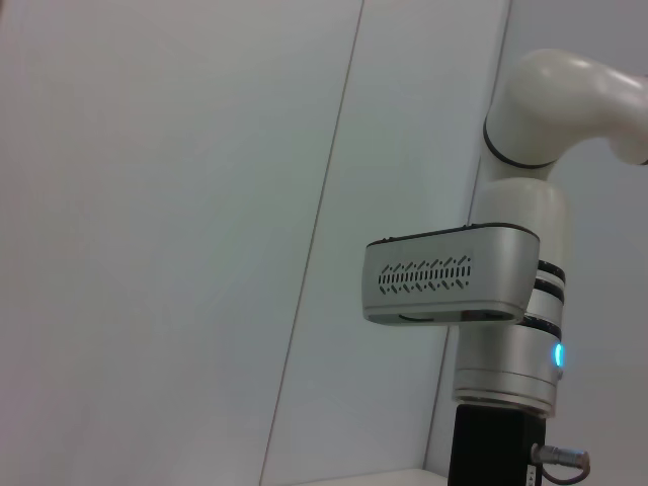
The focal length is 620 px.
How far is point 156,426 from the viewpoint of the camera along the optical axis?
22.75 inches

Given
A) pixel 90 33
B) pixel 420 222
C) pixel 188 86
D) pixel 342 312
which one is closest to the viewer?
pixel 90 33

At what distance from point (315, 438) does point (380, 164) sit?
0.361 metres

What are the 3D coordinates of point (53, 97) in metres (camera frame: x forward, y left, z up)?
(0.475, 0.201, 0.113)

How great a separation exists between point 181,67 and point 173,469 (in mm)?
379

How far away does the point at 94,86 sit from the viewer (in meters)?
0.500

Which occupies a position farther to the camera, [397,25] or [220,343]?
[397,25]

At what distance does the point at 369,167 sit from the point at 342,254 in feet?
0.394

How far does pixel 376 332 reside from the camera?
84.5cm

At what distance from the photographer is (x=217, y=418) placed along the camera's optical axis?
63.5cm

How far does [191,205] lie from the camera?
58.4 cm

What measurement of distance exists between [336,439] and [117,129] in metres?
0.486

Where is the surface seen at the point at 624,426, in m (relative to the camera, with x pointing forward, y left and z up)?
(0.825, -0.407, -0.240)

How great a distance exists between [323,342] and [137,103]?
1.215 feet

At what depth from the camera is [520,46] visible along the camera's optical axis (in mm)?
1024

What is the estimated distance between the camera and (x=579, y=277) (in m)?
0.899

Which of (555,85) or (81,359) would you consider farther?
(81,359)

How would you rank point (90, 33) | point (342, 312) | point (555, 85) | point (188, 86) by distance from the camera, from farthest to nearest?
point (342, 312) → point (188, 86) → point (90, 33) → point (555, 85)

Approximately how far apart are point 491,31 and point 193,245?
2.226ft

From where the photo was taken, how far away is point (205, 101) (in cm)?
58.5

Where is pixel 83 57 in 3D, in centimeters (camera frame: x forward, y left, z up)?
(49.0, 18.4, 14.9)

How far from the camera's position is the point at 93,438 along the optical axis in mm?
529
